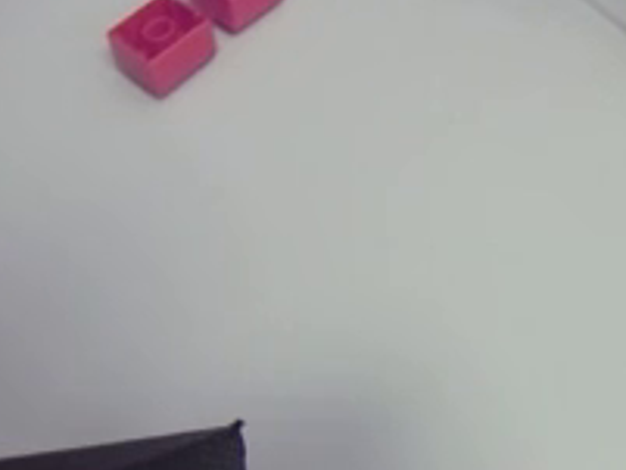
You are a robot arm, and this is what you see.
The scene depth at the pink bricks at (160, 45) is 27.2 cm.
Along the camera's viewing axis, pixel (294, 45) is 29.1 cm out.
Pixel (369, 82) sits 27.7 cm from the camera.
